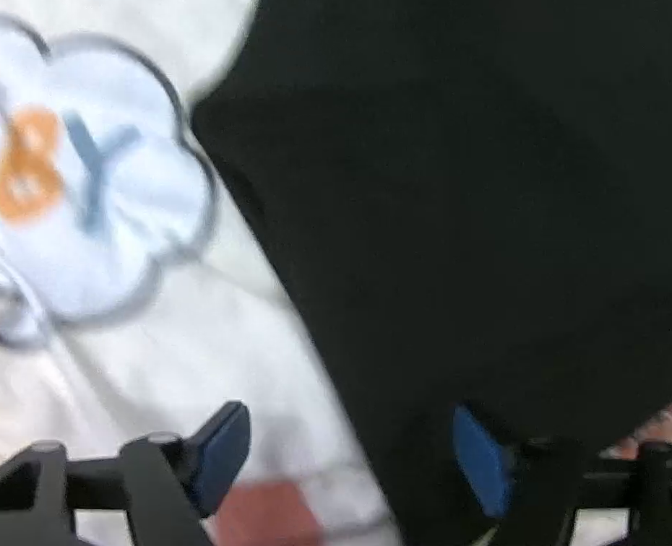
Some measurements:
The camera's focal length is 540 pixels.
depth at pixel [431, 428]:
18.6 centimetres
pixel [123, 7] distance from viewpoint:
17.9 centimetres
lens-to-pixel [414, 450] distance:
18.3 centimetres
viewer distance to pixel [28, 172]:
16.1 centimetres
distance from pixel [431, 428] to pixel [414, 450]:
1.0 centimetres
